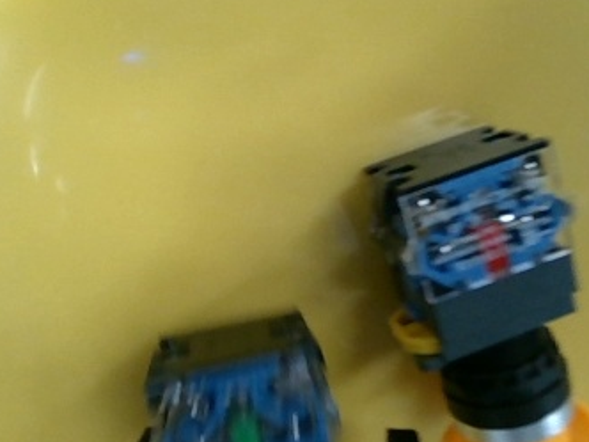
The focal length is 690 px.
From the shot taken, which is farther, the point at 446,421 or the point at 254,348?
the point at 446,421

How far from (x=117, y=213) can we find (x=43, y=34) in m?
0.039

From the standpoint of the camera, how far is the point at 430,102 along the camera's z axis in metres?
0.156

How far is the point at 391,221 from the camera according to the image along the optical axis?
145 millimetres

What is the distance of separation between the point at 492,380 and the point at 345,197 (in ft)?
0.172

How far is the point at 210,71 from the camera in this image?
0.146m

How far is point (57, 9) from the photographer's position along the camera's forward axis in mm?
138

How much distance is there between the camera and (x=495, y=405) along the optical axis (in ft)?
0.493

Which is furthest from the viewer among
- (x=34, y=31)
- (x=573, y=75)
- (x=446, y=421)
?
(x=446, y=421)

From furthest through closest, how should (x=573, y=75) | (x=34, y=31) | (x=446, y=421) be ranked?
1. (x=446, y=421)
2. (x=573, y=75)
3. (x=34, y=31)

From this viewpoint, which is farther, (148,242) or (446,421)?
(446,421)

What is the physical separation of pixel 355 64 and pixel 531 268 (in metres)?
0.058

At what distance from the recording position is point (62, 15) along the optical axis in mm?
138

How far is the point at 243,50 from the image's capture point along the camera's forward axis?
0.479 feet

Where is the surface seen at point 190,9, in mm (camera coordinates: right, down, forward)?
(-21, -43, 142)

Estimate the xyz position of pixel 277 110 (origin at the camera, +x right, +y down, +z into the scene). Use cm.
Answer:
(-0.4, -2.4, 15.1)

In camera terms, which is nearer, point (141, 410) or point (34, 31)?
point (34, 31)

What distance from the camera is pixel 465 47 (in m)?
0.154

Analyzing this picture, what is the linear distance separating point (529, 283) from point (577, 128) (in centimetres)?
4.7

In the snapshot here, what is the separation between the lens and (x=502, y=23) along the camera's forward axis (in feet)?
0.506

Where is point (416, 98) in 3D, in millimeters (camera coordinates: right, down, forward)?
(28, -28, 156)
